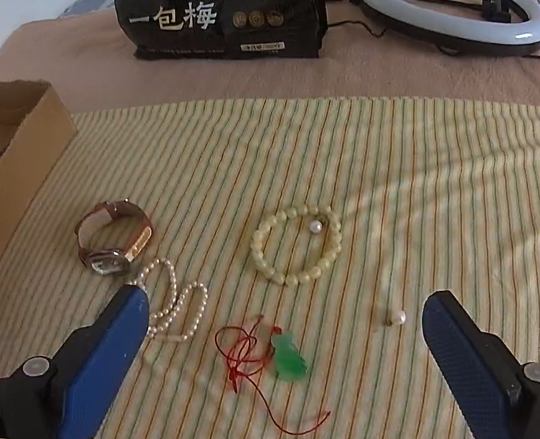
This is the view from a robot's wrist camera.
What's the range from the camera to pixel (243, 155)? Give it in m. Estimated at 0.302 m.
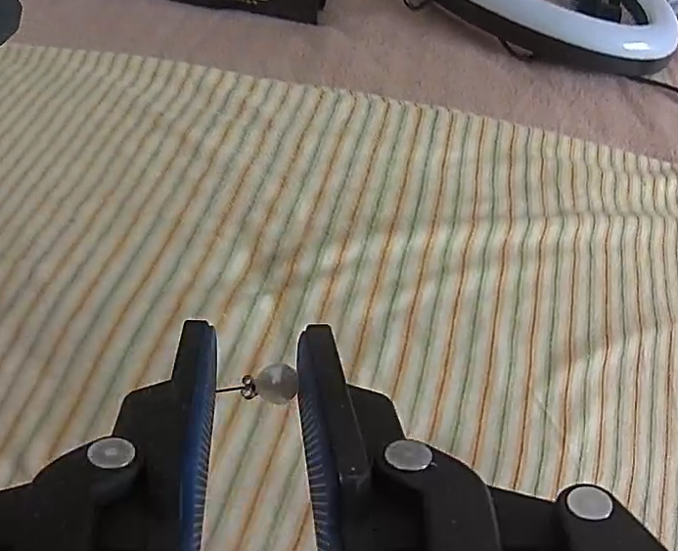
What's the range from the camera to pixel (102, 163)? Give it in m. Estimated at 0.278 m.
